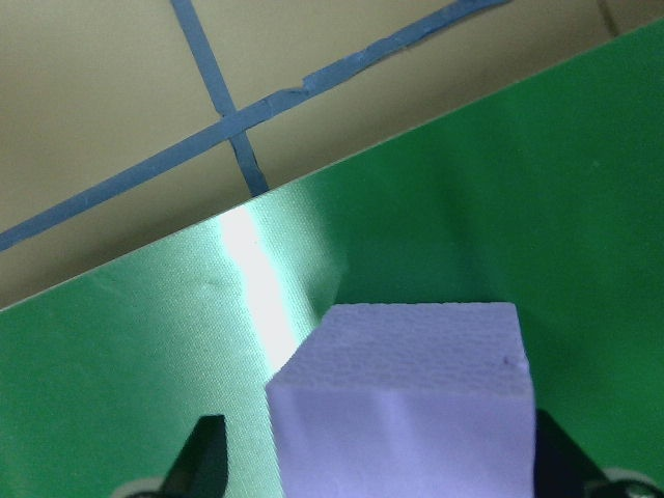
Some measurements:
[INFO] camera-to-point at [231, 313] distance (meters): 0.179
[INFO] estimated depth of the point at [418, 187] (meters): 0.153
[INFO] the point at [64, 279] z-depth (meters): 0.281
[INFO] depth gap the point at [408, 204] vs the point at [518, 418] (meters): 0.047
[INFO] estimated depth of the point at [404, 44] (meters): 0.211
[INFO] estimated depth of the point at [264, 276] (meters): 0.173
